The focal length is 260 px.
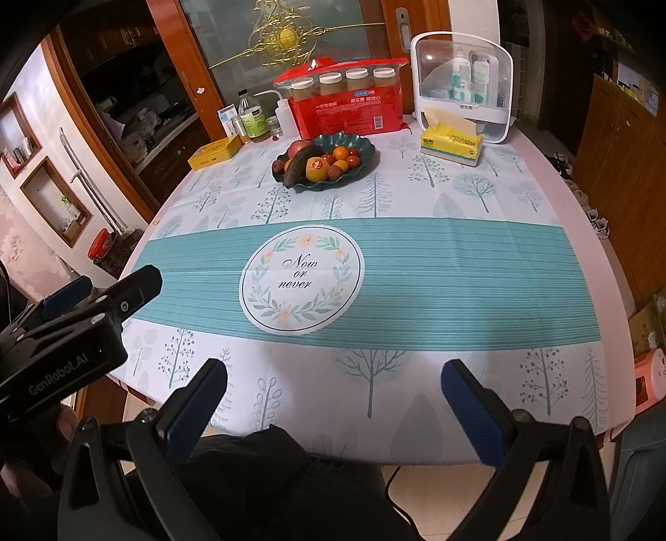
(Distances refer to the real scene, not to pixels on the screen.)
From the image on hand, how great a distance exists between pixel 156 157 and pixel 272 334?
1.654 metres

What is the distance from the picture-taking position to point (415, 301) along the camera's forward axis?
12.96 inches

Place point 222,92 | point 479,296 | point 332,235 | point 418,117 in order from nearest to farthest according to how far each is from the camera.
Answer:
point 479,296
point 332,235
point 418,117
point 222,92

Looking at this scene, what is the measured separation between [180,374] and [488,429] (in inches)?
16.27

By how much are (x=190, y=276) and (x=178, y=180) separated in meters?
1.489

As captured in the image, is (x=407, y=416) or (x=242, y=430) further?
(x=242, y=430)

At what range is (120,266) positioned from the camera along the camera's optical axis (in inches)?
46.14

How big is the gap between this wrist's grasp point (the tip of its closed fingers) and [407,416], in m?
0.187

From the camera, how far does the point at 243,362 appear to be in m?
0.331

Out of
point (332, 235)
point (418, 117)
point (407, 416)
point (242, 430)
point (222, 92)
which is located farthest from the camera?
point (222, 92)

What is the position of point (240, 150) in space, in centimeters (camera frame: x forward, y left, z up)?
(73.1, 31.6, 45.8)

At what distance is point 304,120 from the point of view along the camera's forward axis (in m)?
0.559

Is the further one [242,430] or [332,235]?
[332,235]

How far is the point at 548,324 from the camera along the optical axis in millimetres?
261

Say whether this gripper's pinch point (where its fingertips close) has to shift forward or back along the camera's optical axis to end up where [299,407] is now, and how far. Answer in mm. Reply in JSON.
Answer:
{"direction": "forward", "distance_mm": 156}

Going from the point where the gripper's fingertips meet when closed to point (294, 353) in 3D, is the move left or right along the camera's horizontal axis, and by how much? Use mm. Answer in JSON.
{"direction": "left", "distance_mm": 53}

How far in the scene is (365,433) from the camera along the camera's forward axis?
254 millimetres

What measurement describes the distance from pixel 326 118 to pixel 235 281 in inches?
18.61

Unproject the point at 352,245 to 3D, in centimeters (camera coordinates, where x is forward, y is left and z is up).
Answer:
(40.3, -3.0, 6.6)

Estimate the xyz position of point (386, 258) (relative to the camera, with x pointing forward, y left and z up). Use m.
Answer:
(0.376, -0.078, 0.042)

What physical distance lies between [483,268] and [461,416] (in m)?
0.307

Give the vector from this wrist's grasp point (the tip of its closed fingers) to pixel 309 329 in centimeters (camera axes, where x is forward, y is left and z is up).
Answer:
(21.0, 3.4, -2.2)

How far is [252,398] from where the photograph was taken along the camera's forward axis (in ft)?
0.983

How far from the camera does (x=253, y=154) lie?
0.684 meters

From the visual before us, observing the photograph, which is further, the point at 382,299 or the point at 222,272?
the point at 222,272

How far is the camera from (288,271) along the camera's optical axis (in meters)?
0.401

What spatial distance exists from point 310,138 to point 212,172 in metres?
0.339
